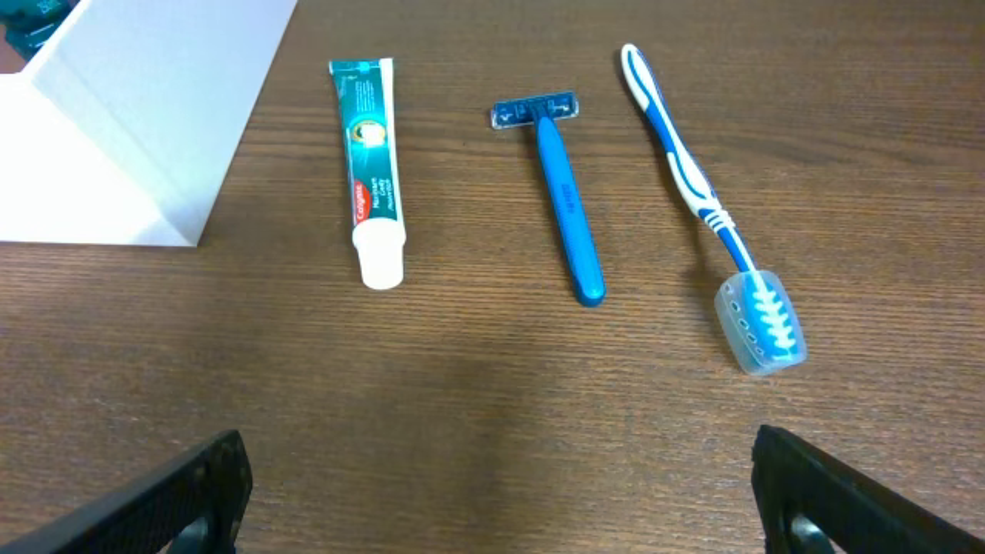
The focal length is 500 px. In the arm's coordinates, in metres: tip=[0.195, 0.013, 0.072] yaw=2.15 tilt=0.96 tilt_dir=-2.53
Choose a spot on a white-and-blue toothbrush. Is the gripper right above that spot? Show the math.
White-and-blue toothbrush: at (757, 316)
Going straight down, the gripper lands at: (498, 506)
Error right in the picture ≈ 0.091 m
Error up in the picture ≈ 0.059 m
Picture right, in the arm's axes = (cos(yaw), sin(yaw)) = (cos(2.15), sin(2.15)) = (-0.547, 0.837)
Picture up, in the arm's axes = (-sin(yaw), cos(yaw)) = (-0.837, -0.547)
Move = error right · picture right + error up · picture up = 0.091 · (-0.547, 0.837) + 0.059 · (-0.837, -0.547) = (-0.099, 0.044) m
Goal = tip + move = (0.195, 0.013) + (-0.099, 0.044) = (0.096, 0.057) m
Length of the move = √((-0.099)² + 0.044²) = 0.108 m
Lined up (within 0.02 m)? 0.108 ≥ 0.02, so no
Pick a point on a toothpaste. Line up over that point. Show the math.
Toothpaste: at (363, 76)
Going straight down, the gripper lands at: (498, 506)
Error right in the picture ≈ -0.071 m
Error up in the picture ≈ 0.206 m
Picture right, in the arm's axes = (cos(yaw), sin(yaw)) = (cos(2.15), sin(2.15)) = (-0.547, 0.837)
Picture up, in the arm's axes = (-sin(yaw), cos(yaw)) = (-0.837, -0.547)
Move = error right · picture right + error up · picture up = -0.071 · (-0.547, 0.837) + 0.206 · (-0.837, -0.547) = (-0.134, -0.172) m
Goal = tip + move = (0.195, 0.013) + (-0.134, -0.172) = (0.061, -0.159) m
Length of the move = √((-0.134)² + (-0.172)²) = 0.218 m
Already lined up (within 0.02 m)? 0.218 ≥ 0.02, so no
